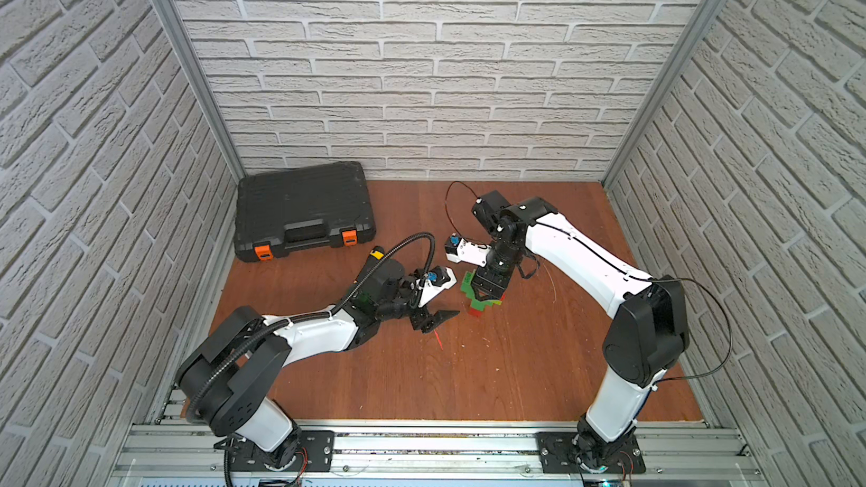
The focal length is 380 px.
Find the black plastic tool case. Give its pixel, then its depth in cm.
(283, 213), 104.6 cm
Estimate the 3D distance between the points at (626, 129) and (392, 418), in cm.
101.3
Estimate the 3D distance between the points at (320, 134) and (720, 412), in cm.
119.7
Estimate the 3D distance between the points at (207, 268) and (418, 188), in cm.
65.8
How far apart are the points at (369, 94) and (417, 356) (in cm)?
68.6
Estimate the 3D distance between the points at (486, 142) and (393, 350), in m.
0.666
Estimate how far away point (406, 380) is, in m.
0.848
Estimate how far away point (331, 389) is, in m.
0.837
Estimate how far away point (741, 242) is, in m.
0.770
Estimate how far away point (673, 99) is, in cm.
97.6
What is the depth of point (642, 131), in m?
1.080
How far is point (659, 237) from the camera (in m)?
1.028
